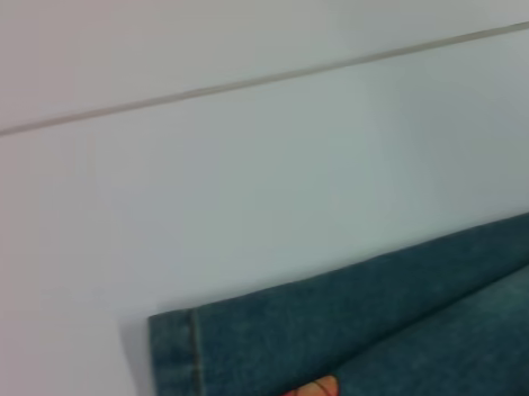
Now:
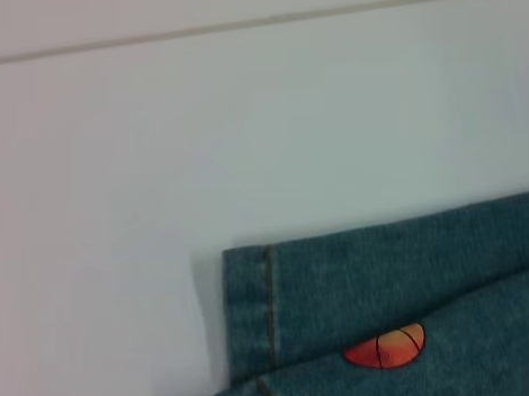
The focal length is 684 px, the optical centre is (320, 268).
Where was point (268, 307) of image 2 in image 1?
[193, 366]
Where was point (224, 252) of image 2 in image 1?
[149, 318]
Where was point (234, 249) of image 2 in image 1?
[158, 315]
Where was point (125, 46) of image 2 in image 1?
[48, 127]
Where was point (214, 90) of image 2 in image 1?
[135, 164]
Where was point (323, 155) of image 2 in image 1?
[240, 220]
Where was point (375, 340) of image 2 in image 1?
[293, 393]
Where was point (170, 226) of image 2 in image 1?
[98, 296]
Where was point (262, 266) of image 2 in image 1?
[186, 329]
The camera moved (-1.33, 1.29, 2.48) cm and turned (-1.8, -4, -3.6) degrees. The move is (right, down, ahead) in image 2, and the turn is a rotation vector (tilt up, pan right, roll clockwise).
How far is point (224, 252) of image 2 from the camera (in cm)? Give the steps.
In image 1: (149, 318)
Lens distortion: small
With the camera's turn undone = (149, 318) rotated by (1.8, 4, 3.6) degrees = (197, 287)
Disparity in y = 287 - 252 = 35 px
Pixels from centre = 287 - 268 = 19 px
Depth = (focal length · move down - pixels from centre · move ahead) / disparity = (684 · 1.29 - 19 · 2.48) / 35 = (882.36 - 47.12) / 35 = 835.24 / 35 = 23.9 cm
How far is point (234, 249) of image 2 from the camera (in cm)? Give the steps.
In image 1: (158, 315)
Lens distortion: small
With the camera's turn undone = (158, 315) rotated by (1.8, 4, 3.6) degrees = (206, 284)
Disparity in y = 284 - 249 = 35 px
Pixels from centre = 284 - 268 = 16 px
Depth = (focal length · move down - pixels from centre · move ahead) / disparity = (684 · 1.29 - 16 · 2.48) / 35 = (882.36 - 39.68) / 35 = 842.68 / 35 = 24.1 cm
